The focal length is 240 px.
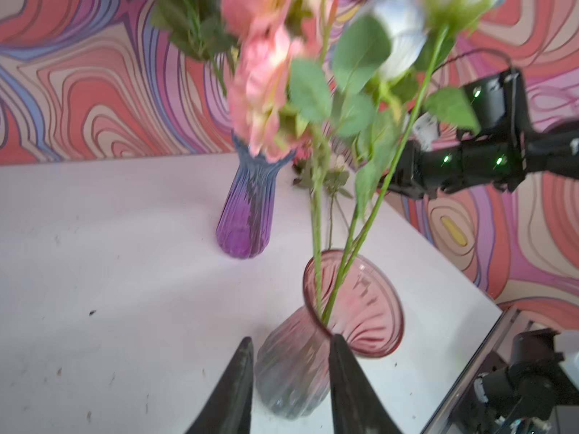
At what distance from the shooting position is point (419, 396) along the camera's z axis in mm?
396

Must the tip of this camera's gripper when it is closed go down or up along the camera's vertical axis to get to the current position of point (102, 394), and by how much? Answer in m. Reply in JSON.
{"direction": "down", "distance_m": 0.146}

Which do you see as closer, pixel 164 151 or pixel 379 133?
pixel 379 133

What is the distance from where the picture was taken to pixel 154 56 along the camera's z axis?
0.518 m

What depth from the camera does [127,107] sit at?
1.798 ft

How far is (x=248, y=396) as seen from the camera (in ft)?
0.271

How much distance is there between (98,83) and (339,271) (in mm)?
595

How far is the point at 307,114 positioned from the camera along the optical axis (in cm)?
15.2

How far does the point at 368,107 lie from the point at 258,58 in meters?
0.104

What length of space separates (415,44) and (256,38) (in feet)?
0.459

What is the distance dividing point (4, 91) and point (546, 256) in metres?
1.150

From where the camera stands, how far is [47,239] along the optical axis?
0.391m

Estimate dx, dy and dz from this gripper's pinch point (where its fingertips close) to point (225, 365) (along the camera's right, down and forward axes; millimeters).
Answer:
(-90, 146, 252)

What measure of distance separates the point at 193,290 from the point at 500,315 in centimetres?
69.7

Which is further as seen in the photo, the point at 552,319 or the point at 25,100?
the point at 552,319

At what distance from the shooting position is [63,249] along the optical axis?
0.390 m

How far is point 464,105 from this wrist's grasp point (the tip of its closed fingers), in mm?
228

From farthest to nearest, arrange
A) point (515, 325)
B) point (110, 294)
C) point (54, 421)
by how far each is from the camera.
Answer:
point (515, 325) > point (110, 294) > point (54, 421)

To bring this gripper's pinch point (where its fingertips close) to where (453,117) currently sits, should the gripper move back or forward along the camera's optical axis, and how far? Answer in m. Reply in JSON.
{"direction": "forward", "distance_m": 0.108}

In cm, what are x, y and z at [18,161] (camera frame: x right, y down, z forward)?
(-56.0, -10.7, 49.9)

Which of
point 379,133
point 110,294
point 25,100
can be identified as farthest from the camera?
point 25,100

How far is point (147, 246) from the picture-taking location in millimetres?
436

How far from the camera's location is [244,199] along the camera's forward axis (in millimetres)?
406

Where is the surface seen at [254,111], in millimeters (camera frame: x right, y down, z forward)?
(-22, -61, 149)

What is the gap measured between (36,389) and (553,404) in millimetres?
660

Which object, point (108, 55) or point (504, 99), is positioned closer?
point (504, 99)

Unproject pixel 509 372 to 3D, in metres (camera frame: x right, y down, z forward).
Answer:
(0.329, 0.217, 0.365)
